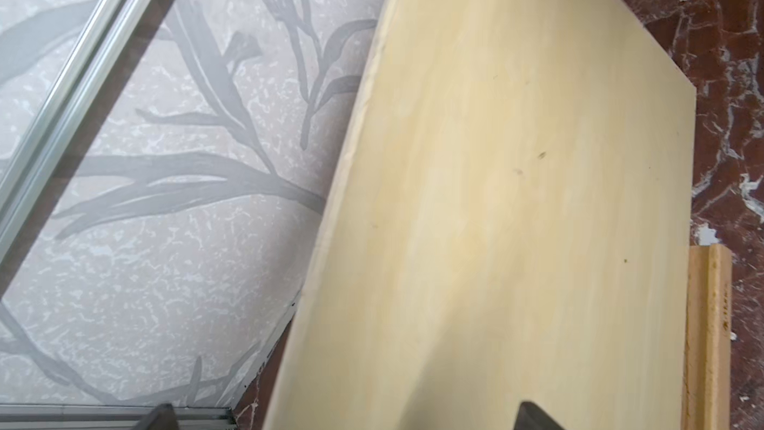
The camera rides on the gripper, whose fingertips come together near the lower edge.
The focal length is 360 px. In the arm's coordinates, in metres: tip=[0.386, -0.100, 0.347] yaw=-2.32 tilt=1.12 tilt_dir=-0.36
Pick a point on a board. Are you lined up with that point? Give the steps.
Board: at (497, 277)
Where the gripper would land, going straight down: (428, 422)
Error right in the picture ≈ 0.026 m
Error up in the picture ≈ 0.051 m
Picture right, in the arm's axes = (cos(yaw), sin(yaw)) = (cos(-2.32), sin(-2.32)) = (-0.681, -0.732)
Picture up, in the arm's axes = (-sin(yaw), cos(yaw)) = (0.732, -0.681)
Move = error right × picture right + error up × picture up = 0.026 × (-0.681, -0.732) + 0.051 × (0.732, -0.681) = (0.020, -0.054) m
Goal = tip + move = (0.386, -0.100) + (0.020, -0.054) = (0.406, -0.154) m
Distance to move = √(0.020² + (-0.054)²) = 0.058 m
Lined up (within 0.02 m)? 0.058 ≥ 0.02, so no
